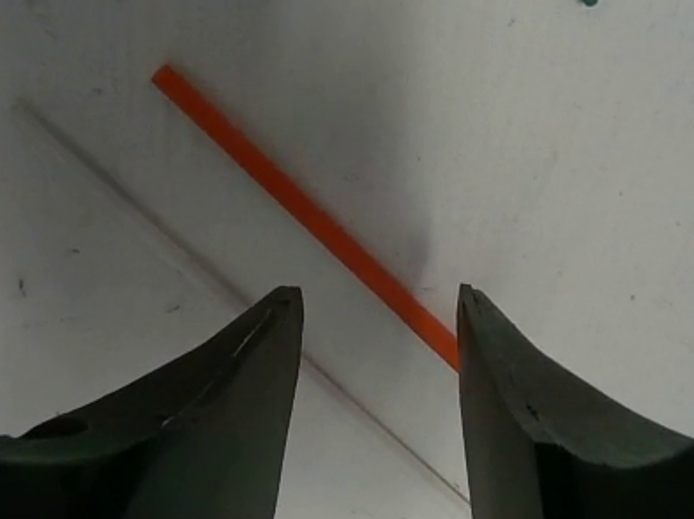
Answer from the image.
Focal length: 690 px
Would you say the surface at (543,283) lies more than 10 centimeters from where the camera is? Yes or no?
yes

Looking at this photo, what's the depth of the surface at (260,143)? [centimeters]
15.4 centimeters

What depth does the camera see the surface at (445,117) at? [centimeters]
15.0 centimeters

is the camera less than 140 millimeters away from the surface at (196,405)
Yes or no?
yes

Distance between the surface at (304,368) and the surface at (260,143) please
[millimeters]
72 millimeters

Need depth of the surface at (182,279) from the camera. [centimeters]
17.8 centimeters

